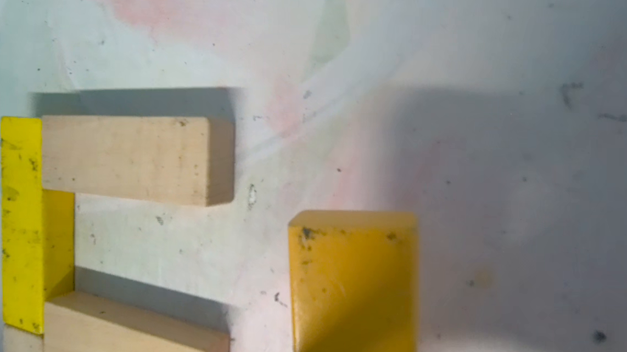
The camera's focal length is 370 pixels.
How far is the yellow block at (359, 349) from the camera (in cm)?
8.3
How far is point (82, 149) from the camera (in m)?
0.15
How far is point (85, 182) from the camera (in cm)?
15.3
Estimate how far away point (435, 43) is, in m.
0.12
